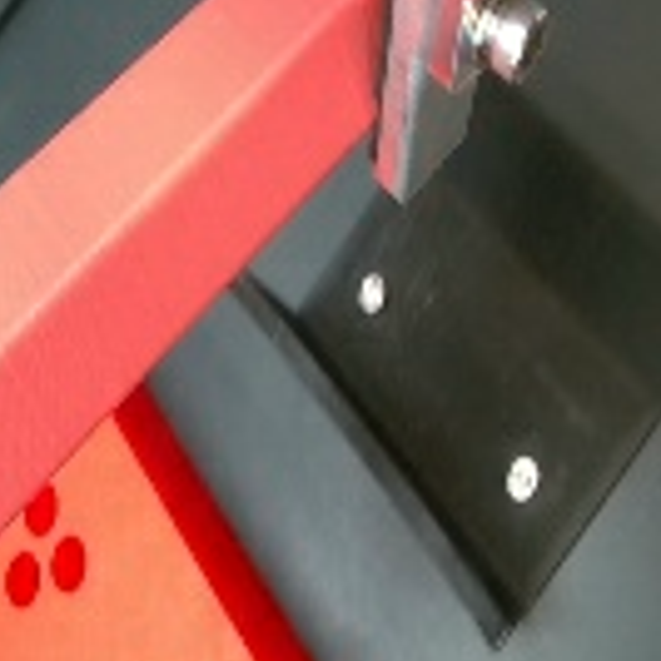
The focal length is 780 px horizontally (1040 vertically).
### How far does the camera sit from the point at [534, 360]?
28.8 cm

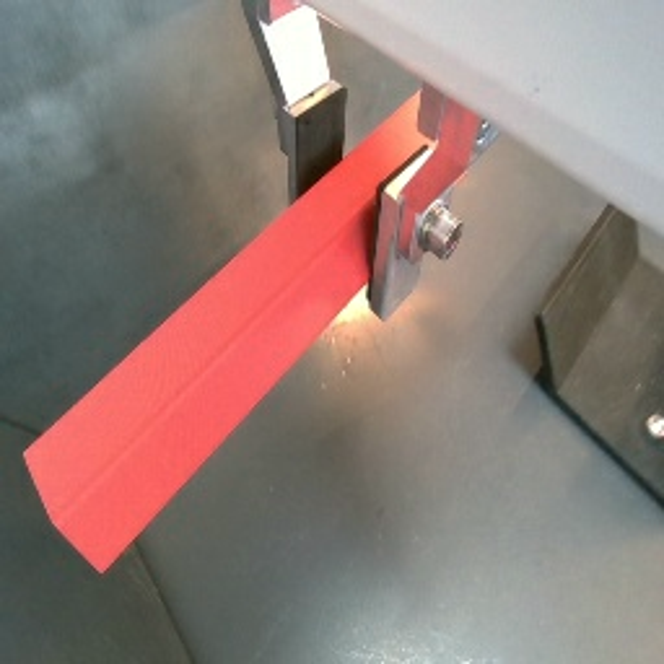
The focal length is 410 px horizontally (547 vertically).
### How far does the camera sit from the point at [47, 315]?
18.9 cm

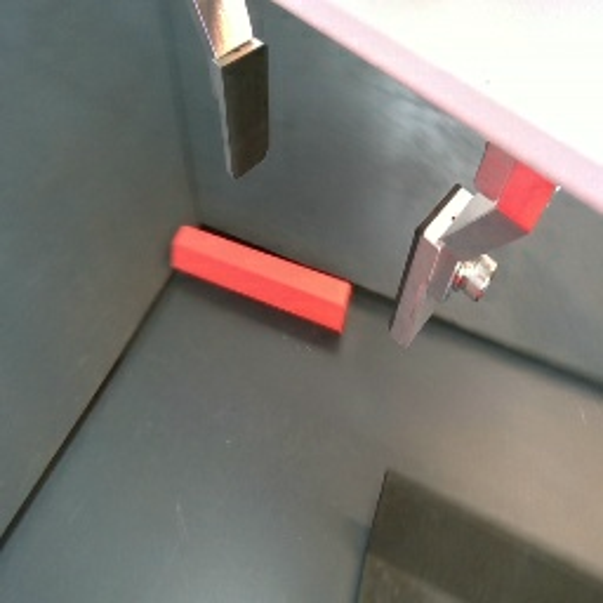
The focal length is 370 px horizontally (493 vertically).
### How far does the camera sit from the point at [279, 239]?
33.0 cm

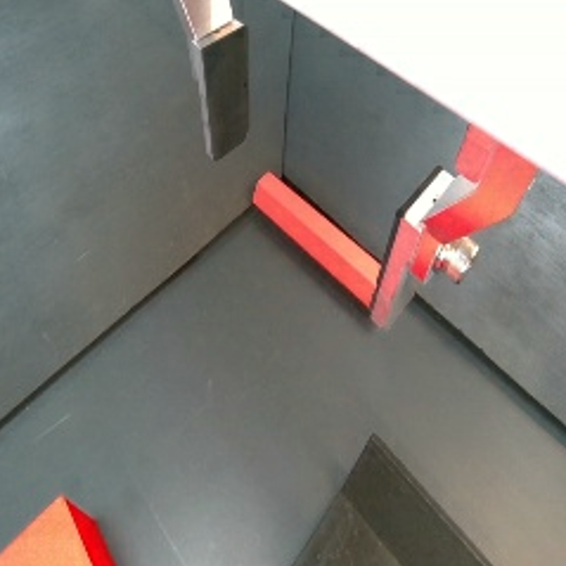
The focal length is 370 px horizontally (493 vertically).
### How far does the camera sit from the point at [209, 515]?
25.8 cm

